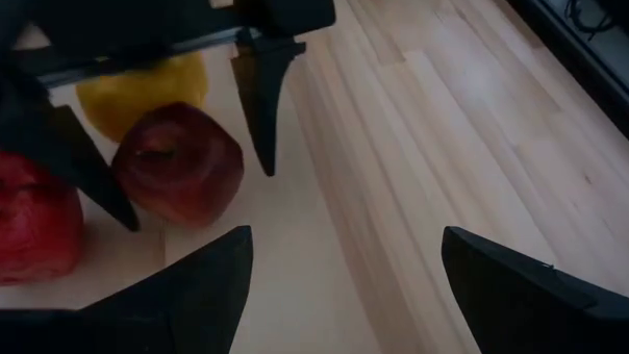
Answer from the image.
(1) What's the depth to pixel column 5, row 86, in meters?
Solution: Roughly 0.129 m.
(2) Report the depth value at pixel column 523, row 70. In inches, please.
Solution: I'd estimate 12.7 in.
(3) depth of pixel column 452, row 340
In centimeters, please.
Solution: Its depth is about 20.1 cm.
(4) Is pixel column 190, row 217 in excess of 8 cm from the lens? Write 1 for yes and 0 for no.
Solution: 1
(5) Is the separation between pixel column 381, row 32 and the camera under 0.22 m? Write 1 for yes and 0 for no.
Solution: 0
